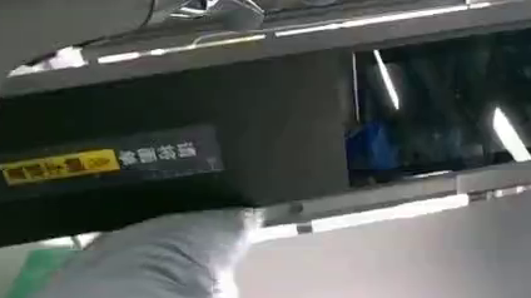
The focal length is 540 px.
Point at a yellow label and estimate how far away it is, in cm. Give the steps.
Location: (58, 167)
Edge pixels: (2, 174), (116, 158)
Apparent size = sqrt((116 - 2)^2 + (174 - 158)^2) = 115 px
Real size ≈ 9.7 cm
Depth = focal length * real size / apparent size = 540 * 9.7 / 115 = 45.5 cm
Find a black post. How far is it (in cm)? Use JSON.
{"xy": [283, 130], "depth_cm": 45.2}
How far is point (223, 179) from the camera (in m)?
0.472
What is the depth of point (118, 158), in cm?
45.0
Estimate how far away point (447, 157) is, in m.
0.482
